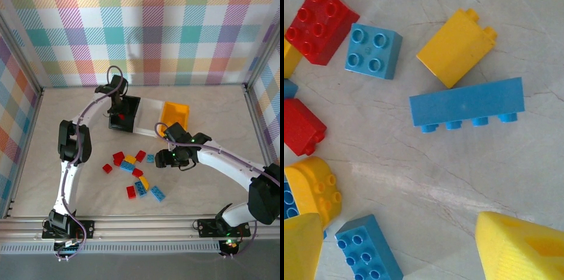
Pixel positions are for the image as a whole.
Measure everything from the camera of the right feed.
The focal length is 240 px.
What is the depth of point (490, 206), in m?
0.176
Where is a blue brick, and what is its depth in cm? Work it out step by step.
Position in the image: (368, 253)
Opposite edges: (348, 264), (387, 244)
Size in the image = √((387 − 348)² + (264 − 244)²) = 44 px
Actual size ≈ 3.6 cm
Depth = focal length × actual size / size in the image = 240 × 3.6 / 44 = 19.6 cm
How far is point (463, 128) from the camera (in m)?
0.171
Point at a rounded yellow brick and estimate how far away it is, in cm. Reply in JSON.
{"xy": [315, 189], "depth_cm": 18.8}
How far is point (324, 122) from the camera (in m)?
0.205
